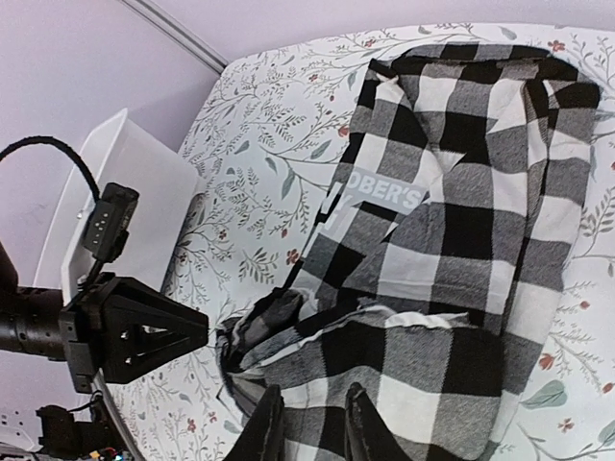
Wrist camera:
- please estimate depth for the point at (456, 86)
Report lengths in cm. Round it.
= 26
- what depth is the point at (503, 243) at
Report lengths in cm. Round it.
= 20
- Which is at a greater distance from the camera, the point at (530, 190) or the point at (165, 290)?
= point at (165, 290)
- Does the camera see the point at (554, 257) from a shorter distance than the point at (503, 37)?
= Yes.
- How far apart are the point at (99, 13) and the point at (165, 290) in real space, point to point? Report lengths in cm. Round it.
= 55
